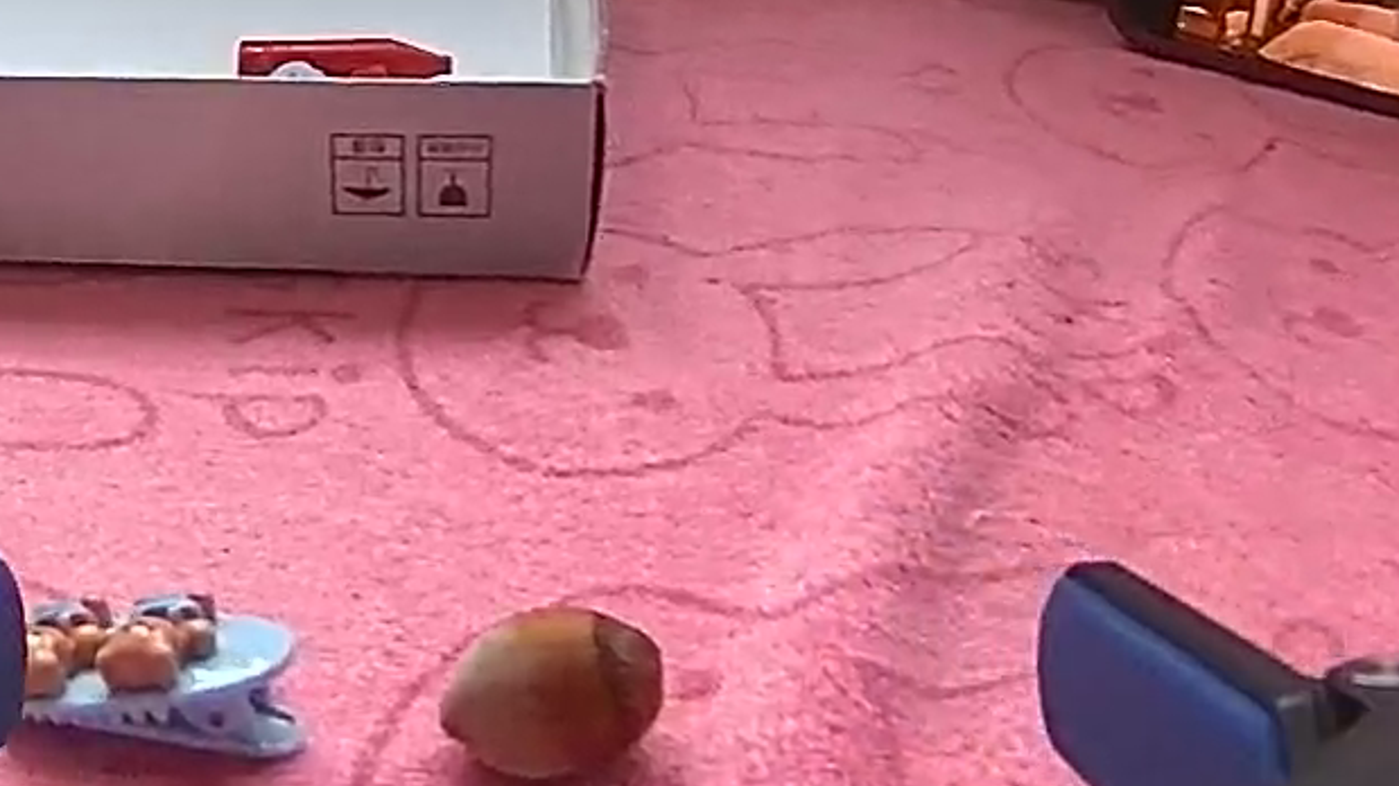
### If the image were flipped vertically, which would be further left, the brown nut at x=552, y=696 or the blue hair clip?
The blue hair clip

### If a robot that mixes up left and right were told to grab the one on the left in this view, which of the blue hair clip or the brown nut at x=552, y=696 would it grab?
The brown nut

